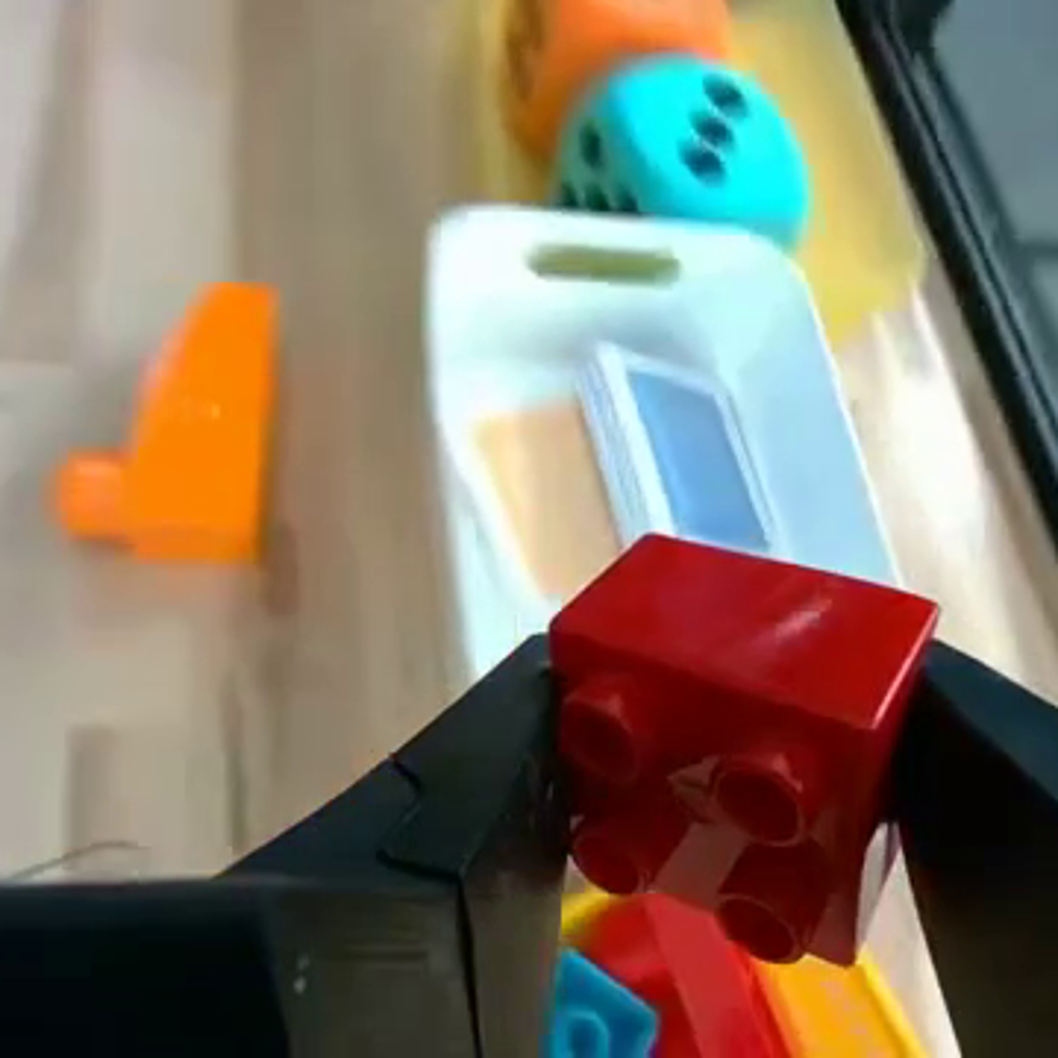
The arm sets a ruler down so it separates the orange building block at pixel (163, 498) from the red block at pixel (730, 656). Which side of the ruler is the red block at pixel (730, 656) on in the image, left or right? -> right
If depth keying removed only the more distant of the blue block at pixel (601, 1015) and the red block at pixel (730, 656), would the red block at pixel (730, 656) disappear from the picture? -> no
If I want to set a napkin beside the blue block at pixel (601, 1015) on the side away from the orange building block at pixel (163, 498), which side of the blue block at pixel (601, 1015) is that in the image, right or left? -> right
Pulled directly away from the camera, would the red block at pixel (730, 656) lead the way ahead of the blue block at pixel (601, 1015)? -> no
